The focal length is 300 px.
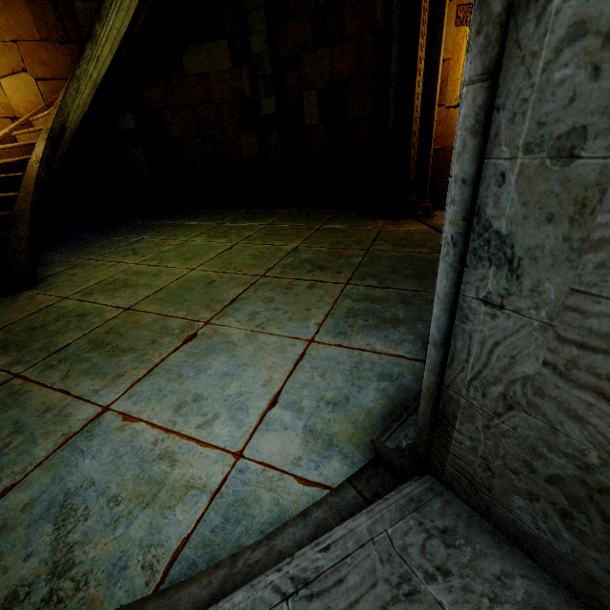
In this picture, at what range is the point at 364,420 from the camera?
187cm

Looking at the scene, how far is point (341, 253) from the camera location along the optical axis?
4363mm

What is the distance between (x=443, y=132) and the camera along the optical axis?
5.38 m

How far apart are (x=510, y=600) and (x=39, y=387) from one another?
3.12m

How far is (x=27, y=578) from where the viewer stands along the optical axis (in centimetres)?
133

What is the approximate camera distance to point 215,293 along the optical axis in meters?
3.60

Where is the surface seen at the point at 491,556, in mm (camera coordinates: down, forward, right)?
(855, 1038, 634)

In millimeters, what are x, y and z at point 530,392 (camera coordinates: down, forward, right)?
(233, 813, 601)

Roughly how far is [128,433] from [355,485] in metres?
1.45

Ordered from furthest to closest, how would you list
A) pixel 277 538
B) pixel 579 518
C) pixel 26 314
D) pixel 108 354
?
pixel 26 314, pixel 108 354, pixel 277 538, pixel 579 518

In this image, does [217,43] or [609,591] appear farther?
[217,43]

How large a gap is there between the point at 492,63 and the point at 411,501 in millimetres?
1398

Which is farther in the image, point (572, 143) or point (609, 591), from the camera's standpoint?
point (609, 591)

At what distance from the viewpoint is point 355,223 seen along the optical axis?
18.4 ft

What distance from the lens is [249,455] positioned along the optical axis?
1.74 meters

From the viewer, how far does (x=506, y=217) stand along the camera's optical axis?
709 mm

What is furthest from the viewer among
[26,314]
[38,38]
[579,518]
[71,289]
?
[38,38]

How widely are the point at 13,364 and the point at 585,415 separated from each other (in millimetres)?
3831

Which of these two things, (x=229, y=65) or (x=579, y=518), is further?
(x=229, y=65)

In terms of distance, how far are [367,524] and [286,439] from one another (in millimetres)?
738

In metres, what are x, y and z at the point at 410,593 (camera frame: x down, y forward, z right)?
(0.92, 0.98, 0.34)

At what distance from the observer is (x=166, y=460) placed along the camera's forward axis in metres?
1.76

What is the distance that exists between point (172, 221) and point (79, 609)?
7.00m
